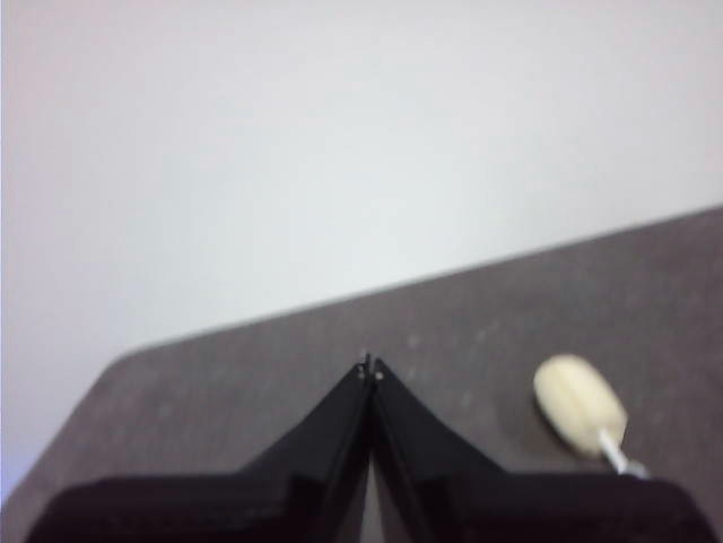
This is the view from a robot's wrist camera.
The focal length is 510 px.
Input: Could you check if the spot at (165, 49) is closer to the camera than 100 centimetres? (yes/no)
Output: yes
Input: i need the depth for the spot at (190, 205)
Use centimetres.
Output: Around 72.9 centimetres.
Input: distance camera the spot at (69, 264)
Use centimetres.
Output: Roughly 73.8 centimetres.
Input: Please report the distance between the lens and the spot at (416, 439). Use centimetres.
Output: I'd estimate 9.0 centimetres.
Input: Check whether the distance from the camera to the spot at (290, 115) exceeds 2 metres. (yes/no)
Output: no
